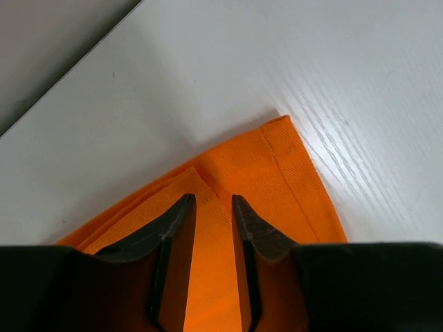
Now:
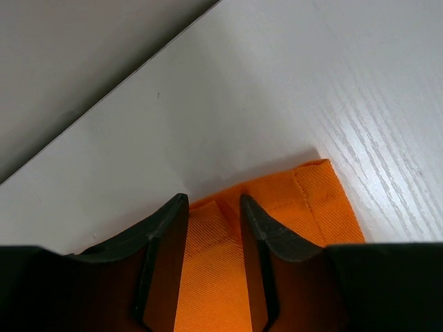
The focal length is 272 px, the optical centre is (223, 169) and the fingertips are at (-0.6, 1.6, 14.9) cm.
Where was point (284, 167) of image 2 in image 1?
[252, 126]
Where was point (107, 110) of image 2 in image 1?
[63, 94]
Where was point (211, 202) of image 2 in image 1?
[190, 167]
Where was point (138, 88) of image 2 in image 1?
[92, 69]
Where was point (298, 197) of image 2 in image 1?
[266, 152]
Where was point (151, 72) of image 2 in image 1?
[104, 54]
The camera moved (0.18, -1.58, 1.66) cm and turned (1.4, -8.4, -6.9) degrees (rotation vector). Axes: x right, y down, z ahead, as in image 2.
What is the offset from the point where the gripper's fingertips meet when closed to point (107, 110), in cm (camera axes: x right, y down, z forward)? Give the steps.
Same point in image 1: (63, 94)
Lens distortion: small
With the camera's turn undone = (63, 94) rotated by (-1.4, 8.4, 6.9) degrees = (122, 91)
Parallax in y = 91 − 110 = -19 px
Pixels from centre = 91 − 169 = -78 px
Depth = (focal length × move down − pixels from centre × move ahead) ÷ parallax = (272 × (-1.58) − (-78) × 1.66) ÷ (-19) = (-429.76 − (-129.48)) ÷ (-19) = -300.28 ÷ (-19) = 15.8 cm
Right of the camera = (x − centre x) × depth ÷ focal length = (107 − 223) × 15.8 ÷ 272 = -6.7 cm
Down from the camera = (y − centre y) × depth ÷ focal length = (110 − 169) × 15.8 ÷ 272 = -3.4 cm
From the fingertips = (right, down, depth) − fingertips = (-6.7, -3.4, 15.8) − (-0.6, 1.6, 14.9) = (-6.1, -5.0, 0.9) cm
Between the fingers? no
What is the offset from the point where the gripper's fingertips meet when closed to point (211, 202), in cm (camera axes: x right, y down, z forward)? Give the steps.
Same point in image 1: (190, 167)
Lens distortion: small
With the camera's turn undone = (190, 167) rotated by (-1.4, 8.4, 6.9) degrees = (230, 172)
Parallax in y = 172 − 202 = -30 px
Pixels from centre = 172 − 169 = 3 px
Depth = (focal length × move down − pixels from centre × move ahead) ÷ parallax = (272 × (-1.58) − 3 × 1.66) ÷ (-30) = (-429.76 − 4.98) ÷ (-30) = -434.74 ÷ (-30) = 14.5 cm
Right of the camera = (x − centre x) × depth ÷ focal length = (211 − 223) × 14.5 ÷ 272 = -0.6 cm
Down from the camera = (y − centre y) × depth ÷ focal length = (202 − 169) × 14.5 ÷ 272 = 1.8 cm
From the fingertips = (right, down, depth) − fingertips = (-0.6, 1.8, 14.5) − (-0.6, 1.6, 14.9) = (0.0, 0.2, -0.4) cm
Between the fingers? yes
